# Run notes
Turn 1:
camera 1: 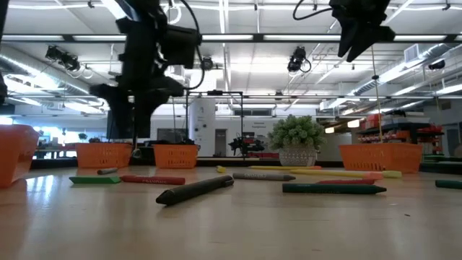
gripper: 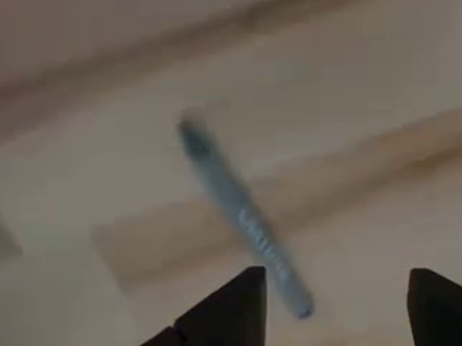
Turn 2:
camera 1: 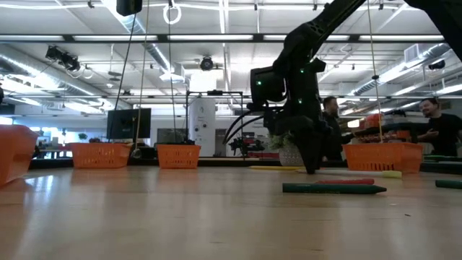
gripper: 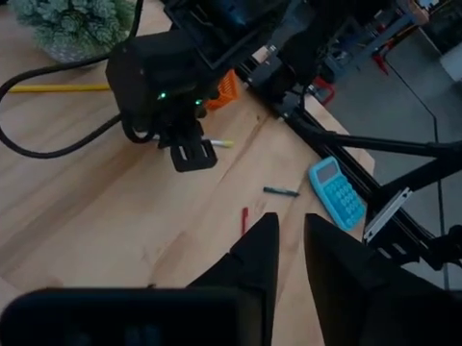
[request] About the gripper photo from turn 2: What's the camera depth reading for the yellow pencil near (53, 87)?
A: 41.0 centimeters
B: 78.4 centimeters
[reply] A
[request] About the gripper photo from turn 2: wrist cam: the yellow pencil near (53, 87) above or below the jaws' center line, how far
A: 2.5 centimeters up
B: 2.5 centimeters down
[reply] A
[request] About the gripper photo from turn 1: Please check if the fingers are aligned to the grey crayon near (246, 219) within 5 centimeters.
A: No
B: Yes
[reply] B
